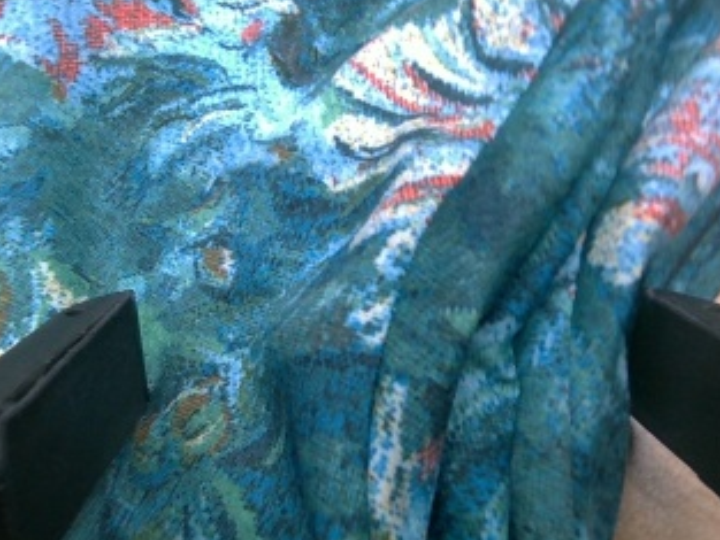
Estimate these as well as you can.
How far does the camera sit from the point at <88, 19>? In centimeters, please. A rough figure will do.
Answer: 11 cm
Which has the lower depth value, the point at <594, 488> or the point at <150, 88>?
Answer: the point at <594, 488>
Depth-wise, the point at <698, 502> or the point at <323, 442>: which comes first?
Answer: the point at <323, 442>
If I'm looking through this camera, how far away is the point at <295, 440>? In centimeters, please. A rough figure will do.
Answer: 7 cm
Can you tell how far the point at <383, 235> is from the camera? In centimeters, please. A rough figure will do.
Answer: 8 cm
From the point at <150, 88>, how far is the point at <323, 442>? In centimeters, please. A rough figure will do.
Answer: 9 cm
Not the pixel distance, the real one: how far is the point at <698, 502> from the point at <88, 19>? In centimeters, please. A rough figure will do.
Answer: 16 cm
